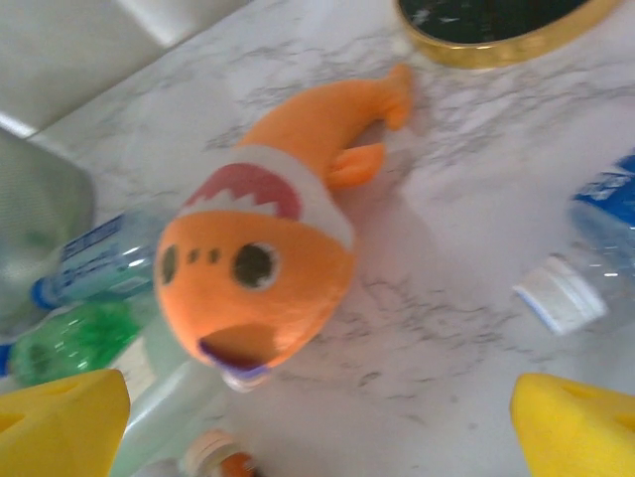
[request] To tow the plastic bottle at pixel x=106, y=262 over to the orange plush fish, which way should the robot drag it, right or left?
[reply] Right
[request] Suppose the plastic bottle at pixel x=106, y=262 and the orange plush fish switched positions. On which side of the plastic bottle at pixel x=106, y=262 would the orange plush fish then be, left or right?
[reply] Left
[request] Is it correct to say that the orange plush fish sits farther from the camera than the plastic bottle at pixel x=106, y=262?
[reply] No
